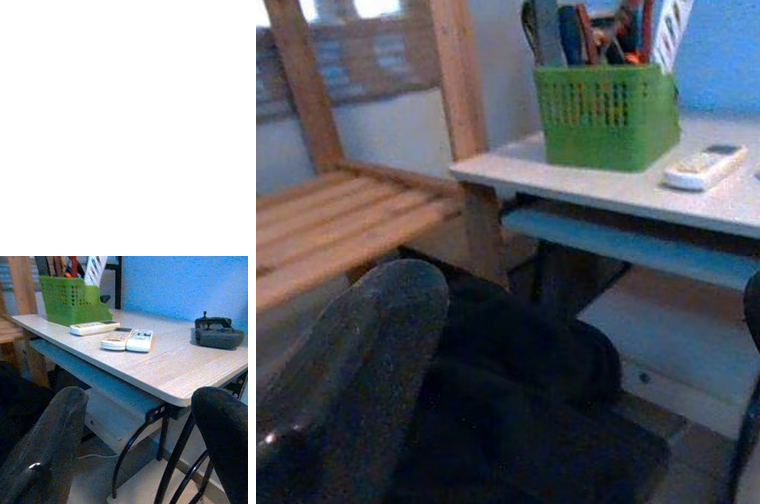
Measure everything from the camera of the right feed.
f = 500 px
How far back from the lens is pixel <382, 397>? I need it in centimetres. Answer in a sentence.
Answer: In this image, the depth of pixel <382, 397> is roughly 7.4 cm.
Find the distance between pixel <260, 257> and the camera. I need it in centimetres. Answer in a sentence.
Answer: The camera is separated from pixel <260, 257> by 66.0 cm.
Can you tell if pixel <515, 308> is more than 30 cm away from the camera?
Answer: Yes
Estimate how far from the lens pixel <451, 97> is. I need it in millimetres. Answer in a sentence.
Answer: From the lens, pixel <451, 97> is about 633 mm away.
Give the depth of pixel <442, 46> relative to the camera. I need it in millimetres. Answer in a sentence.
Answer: Looking through the camera, pixel <442, 46> is about 604 mm away.
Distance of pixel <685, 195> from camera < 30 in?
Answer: Yes
